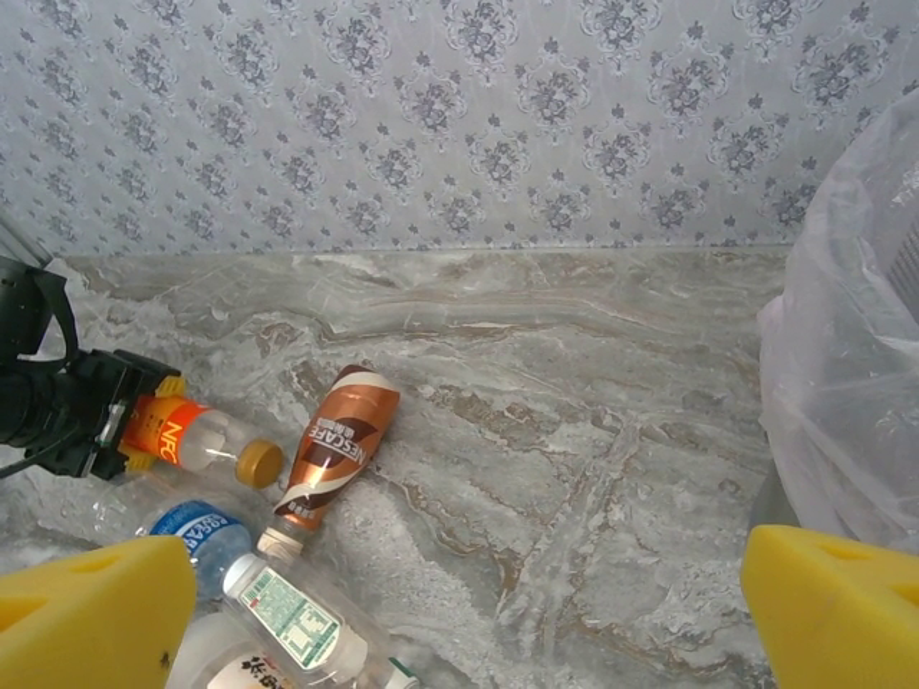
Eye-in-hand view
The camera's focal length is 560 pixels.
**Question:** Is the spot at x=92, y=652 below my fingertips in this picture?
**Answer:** Yes.

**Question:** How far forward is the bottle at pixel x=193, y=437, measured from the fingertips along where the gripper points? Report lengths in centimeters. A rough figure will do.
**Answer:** About 32 centimeters.

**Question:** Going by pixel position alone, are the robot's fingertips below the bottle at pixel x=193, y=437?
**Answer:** Yes.

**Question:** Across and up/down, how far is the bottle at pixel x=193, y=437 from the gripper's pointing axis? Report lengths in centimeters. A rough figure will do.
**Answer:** Left: 23 centimeters and down: 20 centimeters.

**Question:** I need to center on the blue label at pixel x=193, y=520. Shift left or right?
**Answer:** Left.

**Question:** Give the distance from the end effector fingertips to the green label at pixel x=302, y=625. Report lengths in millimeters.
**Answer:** About 313 millimeters.

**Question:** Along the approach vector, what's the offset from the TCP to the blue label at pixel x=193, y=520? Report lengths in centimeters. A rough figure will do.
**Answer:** About 25 centimeters.

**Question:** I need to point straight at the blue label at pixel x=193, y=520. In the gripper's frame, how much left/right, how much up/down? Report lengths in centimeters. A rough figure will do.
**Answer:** Left: 20 centimeters and down: 22 centimeters.

